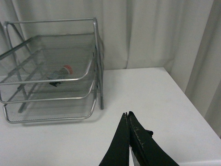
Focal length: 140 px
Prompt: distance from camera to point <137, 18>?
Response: 55.4 centimetres

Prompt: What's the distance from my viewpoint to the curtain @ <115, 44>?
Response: 61.7 centimetres

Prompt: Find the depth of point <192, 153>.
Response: 33.9 centimetres

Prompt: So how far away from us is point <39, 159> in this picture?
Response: 33.6 centimetres

